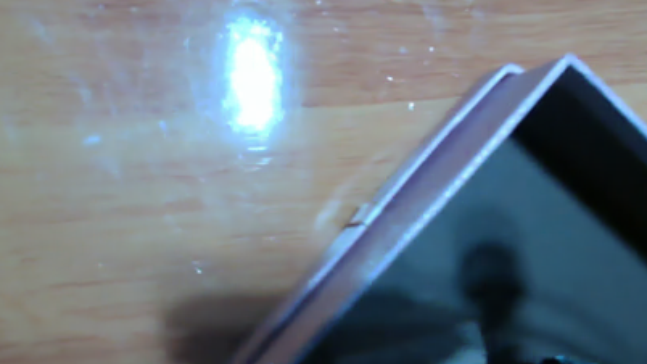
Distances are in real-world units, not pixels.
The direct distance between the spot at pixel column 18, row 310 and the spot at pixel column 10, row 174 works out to 0.052 m.
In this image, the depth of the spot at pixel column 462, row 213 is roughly 0.295 m.
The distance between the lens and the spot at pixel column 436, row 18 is 0.298 m.
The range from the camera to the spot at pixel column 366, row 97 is 0.294 m.
